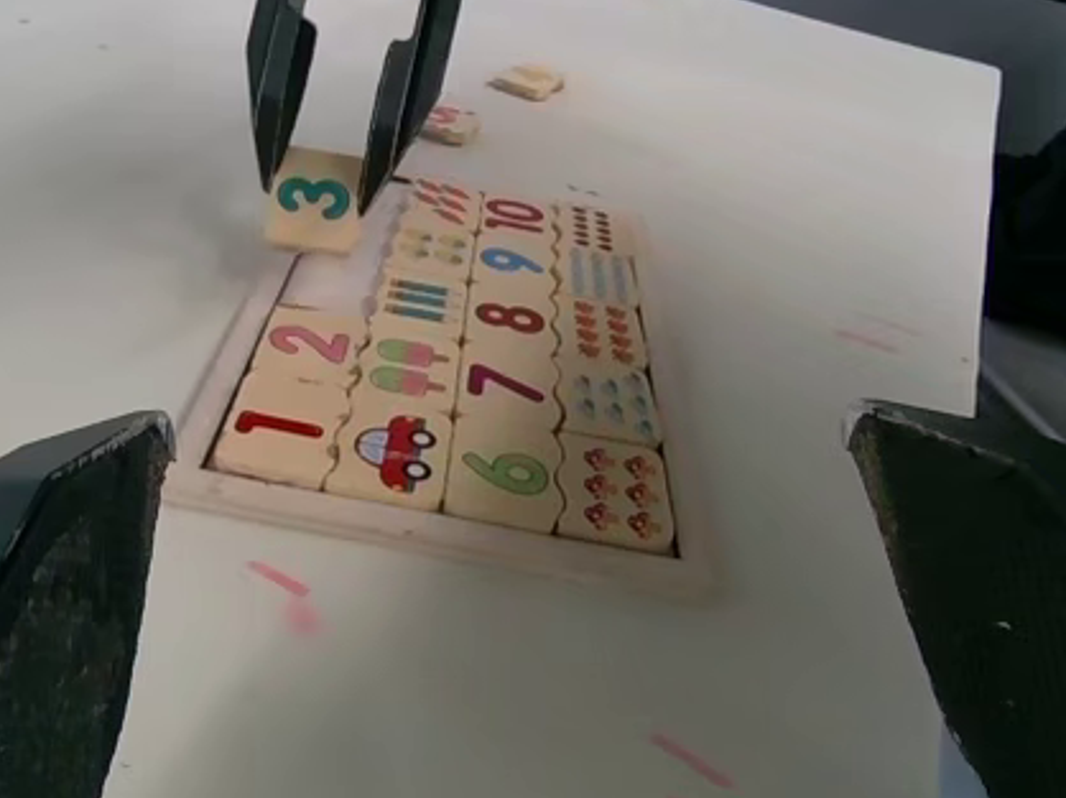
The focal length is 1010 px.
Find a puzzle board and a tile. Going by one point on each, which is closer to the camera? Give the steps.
Puzzle board: pixel (455, 388), depth ≈ 27.3 cm
Tile: pixel (312, 215), depth ≈ 31.3 cm
Depths: 27.3 < 31.3
Closer to the camera: puzzle board
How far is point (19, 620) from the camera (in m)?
0.066
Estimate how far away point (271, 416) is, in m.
0.250
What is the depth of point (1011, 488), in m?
0.077
